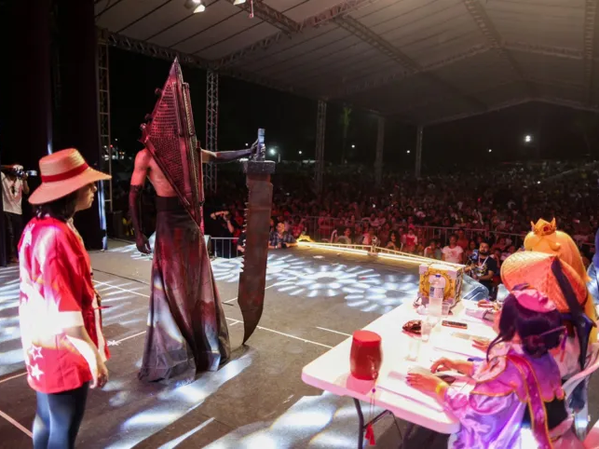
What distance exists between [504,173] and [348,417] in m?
26.5

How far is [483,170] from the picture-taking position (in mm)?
28266

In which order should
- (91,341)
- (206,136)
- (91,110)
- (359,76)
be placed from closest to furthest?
(91,341) < (91,110) < (206,136) < (359,76)

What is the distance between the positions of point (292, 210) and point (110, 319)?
7.94m

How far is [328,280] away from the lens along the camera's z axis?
235 inches

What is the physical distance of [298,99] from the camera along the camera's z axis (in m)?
27.0

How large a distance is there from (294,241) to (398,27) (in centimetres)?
538

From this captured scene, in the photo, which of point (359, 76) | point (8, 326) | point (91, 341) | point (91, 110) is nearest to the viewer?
point (91, 341)

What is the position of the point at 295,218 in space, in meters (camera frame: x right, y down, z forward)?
(-0.10, -0.15, 11.23)

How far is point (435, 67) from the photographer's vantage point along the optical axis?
12550 millimetres

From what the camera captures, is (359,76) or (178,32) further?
(359,76)

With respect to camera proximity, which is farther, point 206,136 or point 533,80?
point 533,80

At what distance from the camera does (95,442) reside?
2.42 metres

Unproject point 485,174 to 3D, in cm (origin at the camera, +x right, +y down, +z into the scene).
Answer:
(1106, -296, 2650)

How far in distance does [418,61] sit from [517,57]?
271 centimetres

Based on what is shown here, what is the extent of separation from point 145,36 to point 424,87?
9466mm

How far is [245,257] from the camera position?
338cm

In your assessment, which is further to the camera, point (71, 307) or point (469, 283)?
point (469, 283)

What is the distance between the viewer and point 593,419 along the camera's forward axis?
2.83 m

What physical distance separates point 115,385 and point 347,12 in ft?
26.1

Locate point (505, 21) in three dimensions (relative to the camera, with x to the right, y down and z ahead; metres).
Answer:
(4.47, -4.40, 9.71)

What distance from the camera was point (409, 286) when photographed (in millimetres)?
5768

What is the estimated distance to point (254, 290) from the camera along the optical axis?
3499mm
